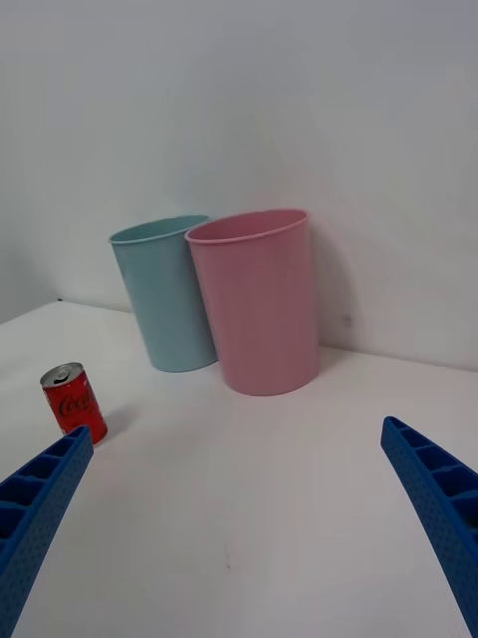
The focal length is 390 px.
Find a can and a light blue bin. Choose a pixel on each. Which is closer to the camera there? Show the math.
Can: at (73, 403), depth ≈ 47.0 cm
Light blue bin: at (165, 293), depth ≈ 57.7 cm
Compare the depths: 47.0 < 57.7
Answer: can
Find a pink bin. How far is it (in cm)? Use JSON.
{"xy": [259, 299], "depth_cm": 47.8}
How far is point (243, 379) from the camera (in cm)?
54.1
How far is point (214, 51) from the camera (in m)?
0.529
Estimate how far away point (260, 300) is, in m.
0.479
